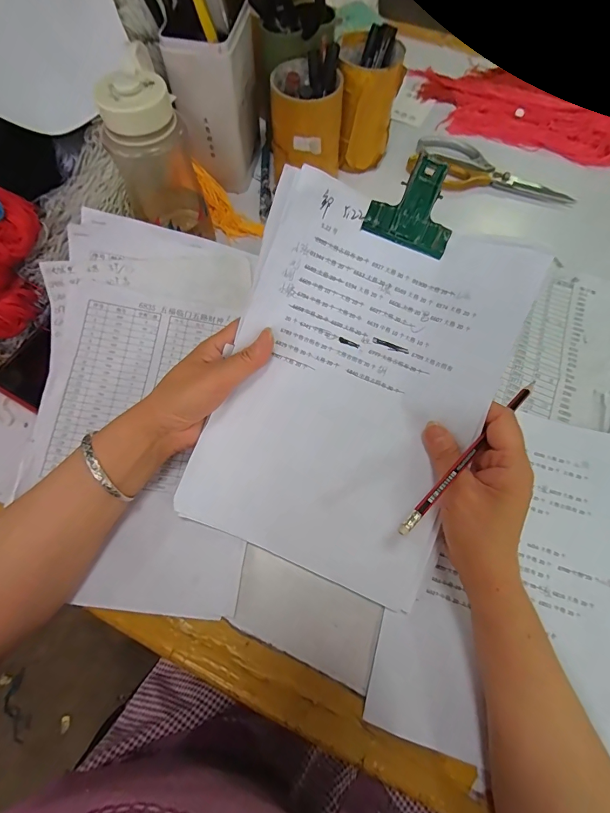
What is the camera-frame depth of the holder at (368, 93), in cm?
50.1
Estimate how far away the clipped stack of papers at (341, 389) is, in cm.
31.7
